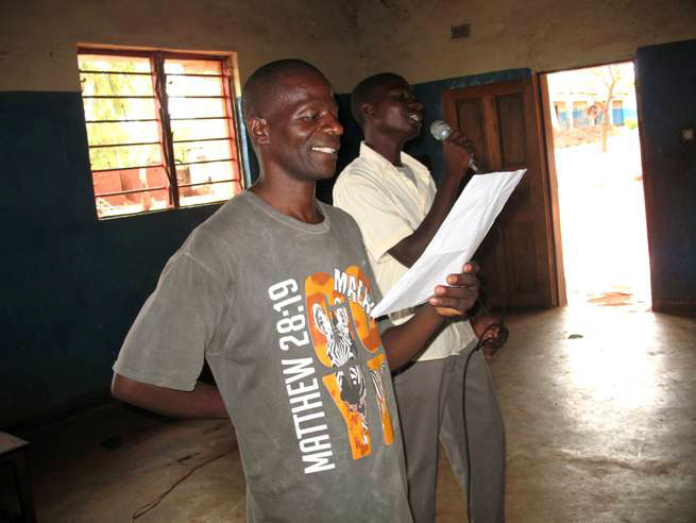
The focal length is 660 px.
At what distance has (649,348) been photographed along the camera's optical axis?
460cm

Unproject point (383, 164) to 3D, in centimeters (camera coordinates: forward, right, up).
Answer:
(205, 11, 30)

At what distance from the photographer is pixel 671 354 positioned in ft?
14.5

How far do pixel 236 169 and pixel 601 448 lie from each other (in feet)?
11.7

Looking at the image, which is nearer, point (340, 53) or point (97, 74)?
point (97, 74)

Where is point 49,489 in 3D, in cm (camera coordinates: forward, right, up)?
(328, -148, -113)

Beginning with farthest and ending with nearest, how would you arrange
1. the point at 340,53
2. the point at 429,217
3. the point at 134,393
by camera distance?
the point at 340,53 → the point at 429,217 → the point at 134,393

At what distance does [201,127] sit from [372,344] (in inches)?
172

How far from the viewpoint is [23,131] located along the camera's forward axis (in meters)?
4.11

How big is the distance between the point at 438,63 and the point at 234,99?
6.48ft

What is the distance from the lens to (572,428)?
3424 mm

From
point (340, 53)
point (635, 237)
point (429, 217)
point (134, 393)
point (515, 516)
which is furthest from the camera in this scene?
point (635, 237)

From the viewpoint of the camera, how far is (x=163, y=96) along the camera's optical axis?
4938 millimetres

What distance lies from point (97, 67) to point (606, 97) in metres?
18.6

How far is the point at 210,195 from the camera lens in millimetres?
5348

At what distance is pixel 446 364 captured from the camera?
6.57 ft

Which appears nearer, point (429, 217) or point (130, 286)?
point (429, 217)

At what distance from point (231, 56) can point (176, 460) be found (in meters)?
3.29

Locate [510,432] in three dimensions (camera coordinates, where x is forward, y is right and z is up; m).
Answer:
(3.47, 0.85, -0.89)

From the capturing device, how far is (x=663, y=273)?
17.9 ft

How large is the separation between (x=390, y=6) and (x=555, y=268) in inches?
114

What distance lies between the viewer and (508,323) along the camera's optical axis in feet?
18.7

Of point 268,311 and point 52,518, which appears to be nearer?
point 268,311
